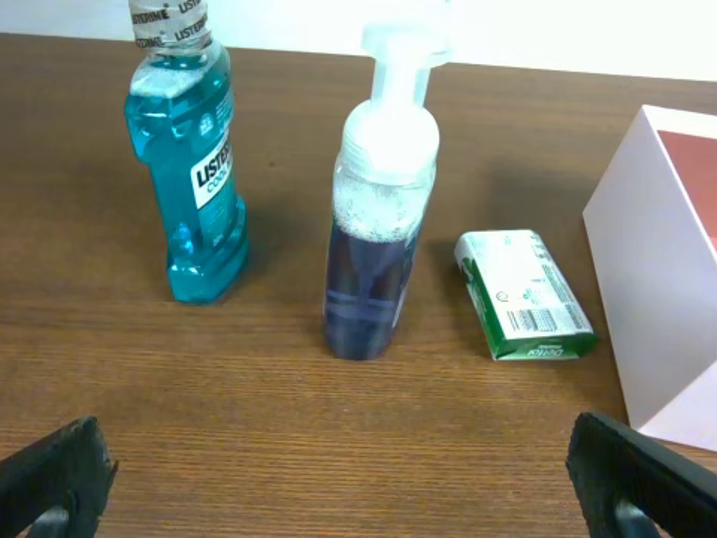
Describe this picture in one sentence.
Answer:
A blue mouthwash bottle, a clear pump bottle of dark bluish liquid, a small green and white box and part of a larger white box sit on a brown wooden surface, with dark gripper fingers at the lower corners.
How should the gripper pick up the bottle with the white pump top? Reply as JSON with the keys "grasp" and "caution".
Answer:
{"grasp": "close the fingers around the sides of the clear body, below the pump", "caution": "keep it upright and avoid pressing the pump, since there is liquid inside"}
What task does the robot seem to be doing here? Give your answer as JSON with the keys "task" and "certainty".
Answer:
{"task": "probably picking up items from the table, perhaps to put them in the open box", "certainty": "low, as the gripper is not holding anything yet"}
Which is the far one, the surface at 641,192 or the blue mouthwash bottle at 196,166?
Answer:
I'd go with the surface at 641,192.
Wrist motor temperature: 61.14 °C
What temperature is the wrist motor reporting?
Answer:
61.14 °C
